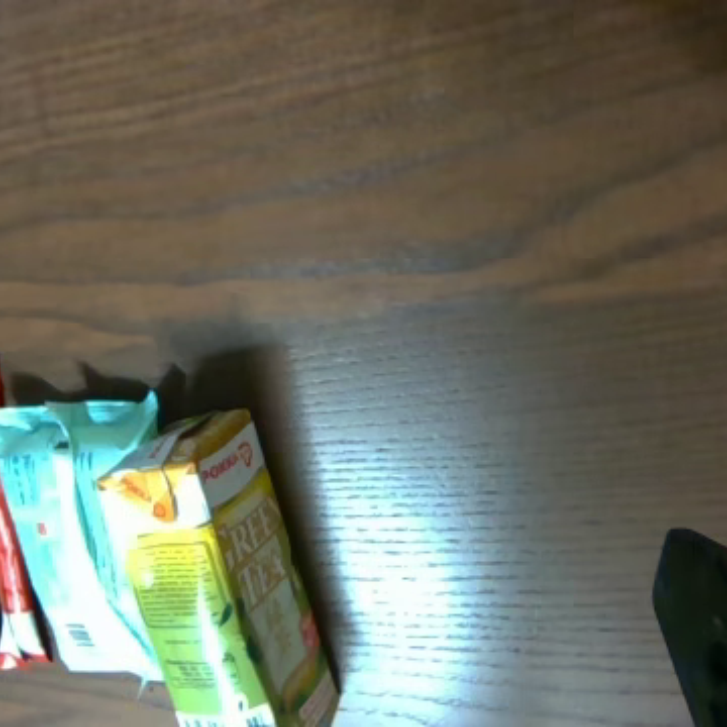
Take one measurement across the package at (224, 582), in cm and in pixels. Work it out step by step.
True span ≈ 5.8 cm
Edges: (141, 609), (291, 562)
Span in the image = √((291 − 141)² + (609 − 562)²) = 157 px
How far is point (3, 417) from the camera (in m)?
0.266
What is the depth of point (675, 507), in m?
0.222
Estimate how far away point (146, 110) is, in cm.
23.8
